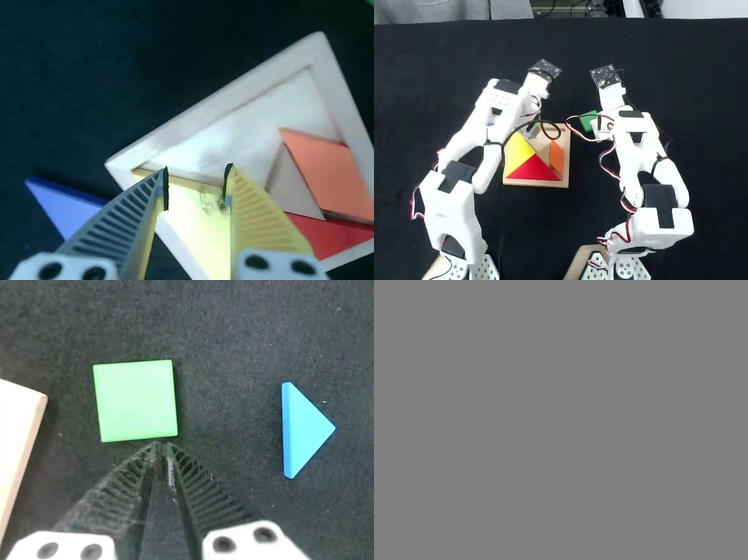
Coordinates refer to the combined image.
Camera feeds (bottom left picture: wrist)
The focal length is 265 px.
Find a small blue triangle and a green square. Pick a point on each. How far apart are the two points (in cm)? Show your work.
Small blue triangle: pixel (300, 429), depth ≈ 13.1 cm
Green square: pixel (135, 399), depth ≈ 12.3 cm
Offset across the image ≈ 8.1 cm
Depth offset = 13.1 − 12.3 = 0.8 cm
Straight-line distance = √(offset across the image² + depth offset²) = √(8.1² + 0.8²) = 8.1 cm
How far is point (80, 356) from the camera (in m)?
0.127
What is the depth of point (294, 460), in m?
0.131
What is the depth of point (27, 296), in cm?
12.3
